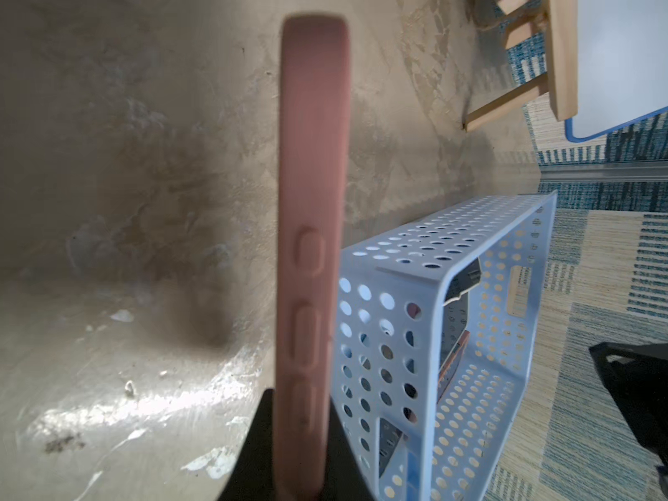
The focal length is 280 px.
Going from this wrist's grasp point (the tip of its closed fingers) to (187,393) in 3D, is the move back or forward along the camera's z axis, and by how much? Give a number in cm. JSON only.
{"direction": "forward", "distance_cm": 3.3}

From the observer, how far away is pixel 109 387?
0.334ft

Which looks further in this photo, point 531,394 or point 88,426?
point 531,394

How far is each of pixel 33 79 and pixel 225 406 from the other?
0.496 ft

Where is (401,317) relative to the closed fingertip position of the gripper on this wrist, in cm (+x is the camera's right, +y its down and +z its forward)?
(4.5, -1.7, 5.1)

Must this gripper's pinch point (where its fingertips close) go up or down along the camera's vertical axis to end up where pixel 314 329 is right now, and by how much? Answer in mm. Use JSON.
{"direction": "up", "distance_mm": 35}

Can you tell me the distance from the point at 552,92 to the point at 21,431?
1.328ft

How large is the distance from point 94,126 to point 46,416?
3.83 inches

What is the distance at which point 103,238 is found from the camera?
0.304 ft

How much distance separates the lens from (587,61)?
0.263 m

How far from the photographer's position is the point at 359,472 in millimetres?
63

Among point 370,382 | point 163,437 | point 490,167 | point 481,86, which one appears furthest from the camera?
point 490,167

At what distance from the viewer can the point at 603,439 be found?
26.23 inches

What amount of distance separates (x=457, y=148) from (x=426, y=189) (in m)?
0.084

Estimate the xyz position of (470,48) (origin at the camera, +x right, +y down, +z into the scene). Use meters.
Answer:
(0.146, -0.206, 0.321)

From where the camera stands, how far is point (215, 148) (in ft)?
0.398

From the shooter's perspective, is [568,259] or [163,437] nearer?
[163,437]

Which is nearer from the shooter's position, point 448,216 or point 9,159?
point 9,159

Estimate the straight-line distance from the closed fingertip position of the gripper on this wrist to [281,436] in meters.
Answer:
0.042

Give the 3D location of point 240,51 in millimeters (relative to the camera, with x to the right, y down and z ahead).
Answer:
(-43, -86, 123)

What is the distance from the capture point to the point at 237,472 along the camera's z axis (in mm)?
59

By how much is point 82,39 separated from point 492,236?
0.727ft

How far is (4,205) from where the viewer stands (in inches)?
2.86

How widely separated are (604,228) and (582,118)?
0.550m

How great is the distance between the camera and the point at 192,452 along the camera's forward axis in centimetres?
13.6

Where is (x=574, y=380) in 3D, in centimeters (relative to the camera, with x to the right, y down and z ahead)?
(52.9, 27.0, 70.7)

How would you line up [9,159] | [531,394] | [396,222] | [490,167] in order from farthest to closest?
[531,394] > [490,167] > [396,222] > [9,159]
